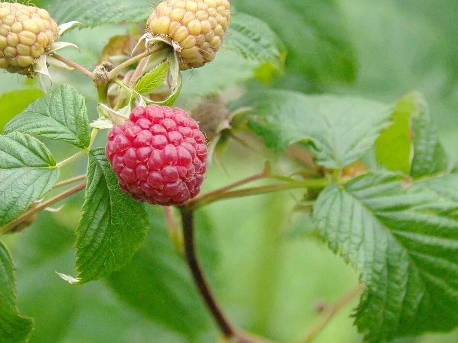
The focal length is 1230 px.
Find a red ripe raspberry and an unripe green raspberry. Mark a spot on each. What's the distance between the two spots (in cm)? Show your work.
Red ripe raspberry: at (159, 156), depth ≈ 22.4 cm
Unripe green raspberry: at (192, 24), depth ≈ 23.8 cm
Offset in the image plane ≈ 2.6 cm
Depth offset = 23.8 − 22.4 = 1.4 cm
Total distance = √(offset in the image plane² + depth offset²) = √(2.6² + 1.4²) = 3.0 cm
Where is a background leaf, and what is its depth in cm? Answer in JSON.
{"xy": [401, 255], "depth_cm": 26.0}
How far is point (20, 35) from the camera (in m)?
0.24
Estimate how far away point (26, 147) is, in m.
0.24
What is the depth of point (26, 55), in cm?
24.1
